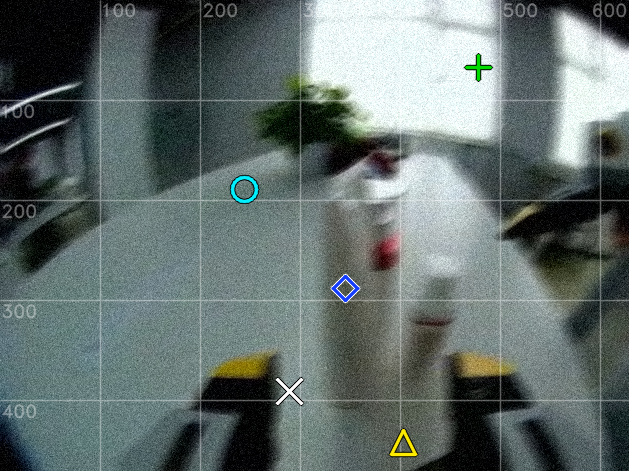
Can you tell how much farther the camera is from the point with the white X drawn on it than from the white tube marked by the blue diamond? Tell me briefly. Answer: By about 9.7 centimetres.
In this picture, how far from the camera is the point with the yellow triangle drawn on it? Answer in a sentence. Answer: The depth is 13.7 centimetres.
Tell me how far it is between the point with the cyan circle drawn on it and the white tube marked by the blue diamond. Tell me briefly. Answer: ~76.3 centimetres
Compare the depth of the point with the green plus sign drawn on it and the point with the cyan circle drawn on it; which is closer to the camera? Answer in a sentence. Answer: The nearer one is the point with the cyan circle drawn on it.
